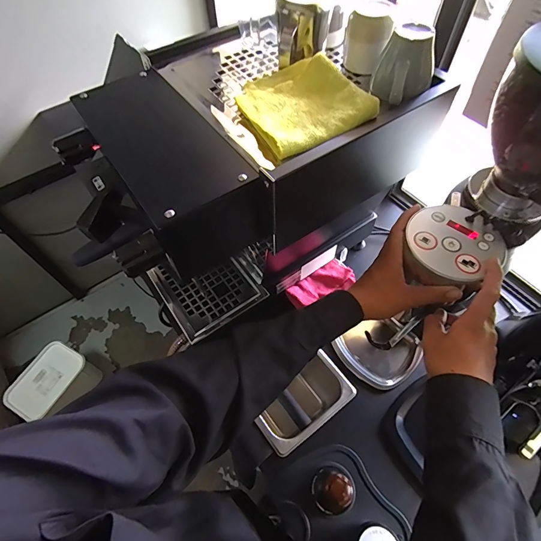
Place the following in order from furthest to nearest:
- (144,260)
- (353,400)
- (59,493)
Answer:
(353,400), (144,260), (59,493)

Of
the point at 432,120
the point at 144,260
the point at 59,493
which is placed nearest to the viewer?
the point at 59,493

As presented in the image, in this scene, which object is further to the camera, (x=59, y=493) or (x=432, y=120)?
(x=432, y=120)

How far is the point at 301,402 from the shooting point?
78.2cm

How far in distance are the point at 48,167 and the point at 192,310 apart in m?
0.984

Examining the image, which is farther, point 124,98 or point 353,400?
point 353,400

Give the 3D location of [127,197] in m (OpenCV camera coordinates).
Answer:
(-0.184, -0.094, 0.441)

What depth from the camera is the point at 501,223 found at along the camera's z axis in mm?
433

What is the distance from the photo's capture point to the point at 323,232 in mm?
646

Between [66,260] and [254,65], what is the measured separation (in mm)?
1325

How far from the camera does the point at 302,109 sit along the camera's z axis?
447mm

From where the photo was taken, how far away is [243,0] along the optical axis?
1.372 m

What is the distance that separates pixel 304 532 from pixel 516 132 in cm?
59.6

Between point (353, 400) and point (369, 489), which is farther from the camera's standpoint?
point (353, 400)

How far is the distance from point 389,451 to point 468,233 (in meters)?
0.366

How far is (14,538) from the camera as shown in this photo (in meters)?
0.199

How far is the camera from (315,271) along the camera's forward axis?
2.370 feet

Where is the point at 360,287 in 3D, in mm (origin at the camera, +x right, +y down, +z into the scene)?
(121, 23, 465)

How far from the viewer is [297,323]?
42.4 cm

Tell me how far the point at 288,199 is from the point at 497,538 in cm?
37.3

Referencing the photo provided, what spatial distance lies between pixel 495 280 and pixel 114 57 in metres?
1.056

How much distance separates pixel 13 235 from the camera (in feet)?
4.137

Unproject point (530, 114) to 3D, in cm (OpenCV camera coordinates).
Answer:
(26.0, -15.6, 34.5)
